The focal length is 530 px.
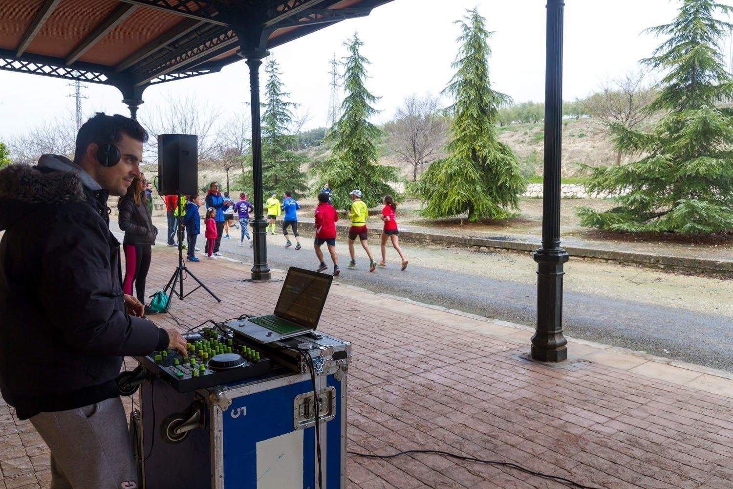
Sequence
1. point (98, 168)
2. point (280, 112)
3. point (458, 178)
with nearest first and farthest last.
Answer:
point (98, 168), point (458, 178), point (280, 112)

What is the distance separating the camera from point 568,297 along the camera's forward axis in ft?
29.8

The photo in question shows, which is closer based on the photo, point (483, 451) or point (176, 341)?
point (176, 341)

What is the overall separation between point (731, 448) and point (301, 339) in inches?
125

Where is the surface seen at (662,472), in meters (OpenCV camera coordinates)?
(1.86, 1.43, 3.32)

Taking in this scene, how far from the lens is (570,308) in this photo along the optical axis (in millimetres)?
8242

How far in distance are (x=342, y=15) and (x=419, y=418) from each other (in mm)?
6626

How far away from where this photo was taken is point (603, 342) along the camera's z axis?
256 inches

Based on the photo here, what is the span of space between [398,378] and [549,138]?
2.77 metres

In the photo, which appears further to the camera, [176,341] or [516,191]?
[516,191]

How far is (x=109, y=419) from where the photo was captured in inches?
77.7

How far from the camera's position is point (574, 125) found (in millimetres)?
58812

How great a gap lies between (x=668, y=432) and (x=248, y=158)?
99.8 ft

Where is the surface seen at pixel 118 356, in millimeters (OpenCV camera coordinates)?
(-935, 424, 1996)

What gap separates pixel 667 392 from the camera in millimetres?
4664

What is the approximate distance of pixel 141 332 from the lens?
6.25 ft

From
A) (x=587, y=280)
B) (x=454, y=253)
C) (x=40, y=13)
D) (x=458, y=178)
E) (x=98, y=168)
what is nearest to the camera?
(x=98, y=168)

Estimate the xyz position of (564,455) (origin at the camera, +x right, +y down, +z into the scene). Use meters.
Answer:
(1.32, 1.41, 3.52)

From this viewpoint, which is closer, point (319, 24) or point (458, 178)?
point (319, 24)

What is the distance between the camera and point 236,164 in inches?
1586

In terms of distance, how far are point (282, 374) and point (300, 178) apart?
3055 centimetres

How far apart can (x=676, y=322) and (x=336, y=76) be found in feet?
125

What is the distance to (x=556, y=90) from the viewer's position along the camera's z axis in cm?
515
